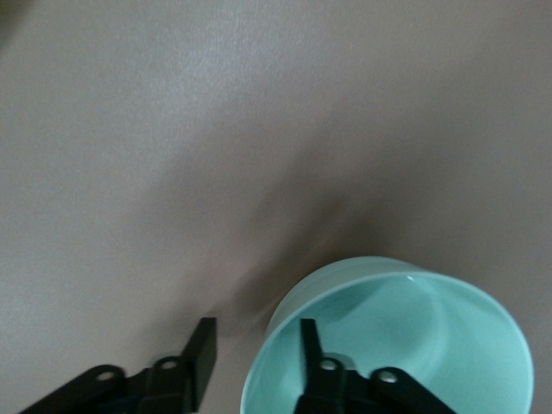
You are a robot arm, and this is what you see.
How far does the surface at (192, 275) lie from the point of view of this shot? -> I'd say 16.0 centimetres.
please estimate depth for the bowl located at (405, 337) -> It's 17.4 centimetres away.
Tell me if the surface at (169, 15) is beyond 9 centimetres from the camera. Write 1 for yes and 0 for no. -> 1
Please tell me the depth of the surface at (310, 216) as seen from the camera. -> Maybe 15.5 centimetres.
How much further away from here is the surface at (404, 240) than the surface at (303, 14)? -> About 2.9 centimetres.
